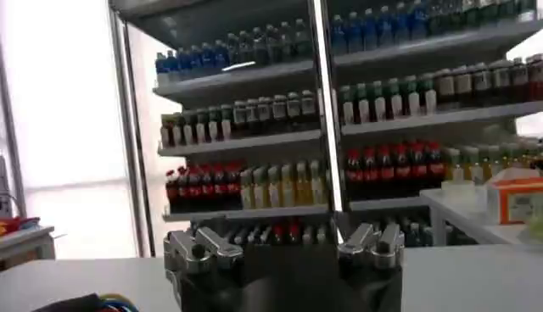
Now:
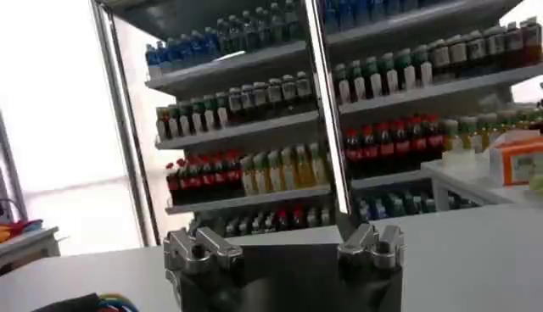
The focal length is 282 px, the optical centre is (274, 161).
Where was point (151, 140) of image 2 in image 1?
[154, 146]
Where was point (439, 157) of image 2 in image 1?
[439, 186]
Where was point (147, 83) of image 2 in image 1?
[154, 89]
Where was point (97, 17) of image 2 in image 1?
[112, 23]
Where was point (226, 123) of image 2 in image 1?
[228, 135]
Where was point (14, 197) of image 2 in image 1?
[15, 194]
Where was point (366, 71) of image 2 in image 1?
[371, 94]
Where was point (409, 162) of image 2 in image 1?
[408, 188]
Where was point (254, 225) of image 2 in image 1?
[250, 239]
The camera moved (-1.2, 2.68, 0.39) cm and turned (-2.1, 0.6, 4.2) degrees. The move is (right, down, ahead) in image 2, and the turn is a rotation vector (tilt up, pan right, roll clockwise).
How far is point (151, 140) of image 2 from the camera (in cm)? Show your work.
Same point in image 1: (154, 146)
Lens distortion: small
Without the rotation = (154, 146) rotated by (2.1, -0.6, -4.2) degrees = (149, 145)
Parallax in y = 145 - 140 = 5 px, too small to triangulate
Depth by eye ≈ 220.6 cm
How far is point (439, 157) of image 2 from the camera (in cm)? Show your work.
Same point in image 1: (439, 186)
Lens distortion: small
Without the rotation = (439, 186) rotated by (2.1, -0.6, -4.2) degrees = (436, 164)
Parallax in y = 164 - 157 = 7 px, too small to triangulate
Depth by eye ≈ 125.7 cm
